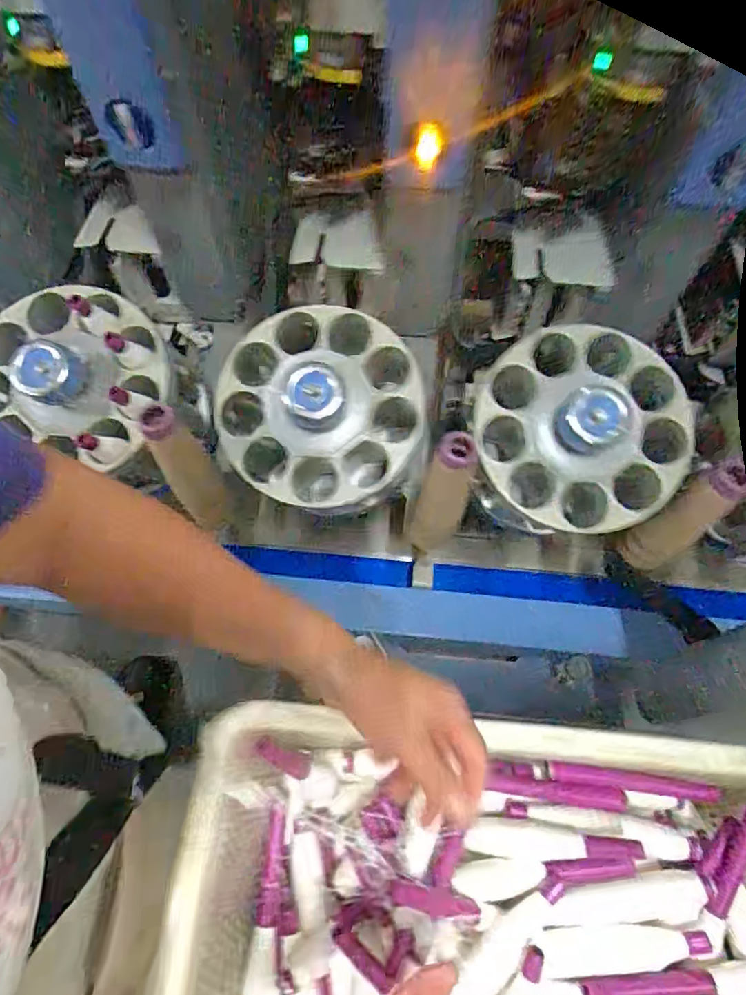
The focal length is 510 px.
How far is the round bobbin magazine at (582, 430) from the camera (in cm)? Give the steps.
Endpoints: (470, 428), (694, 428)
True size ~ 25.2 cm
Size in pixels = 694 - 470 = 224 px
Depth = focal length * true size / size in pixels = 510 * 25.2 / 224 = 57.4 cm
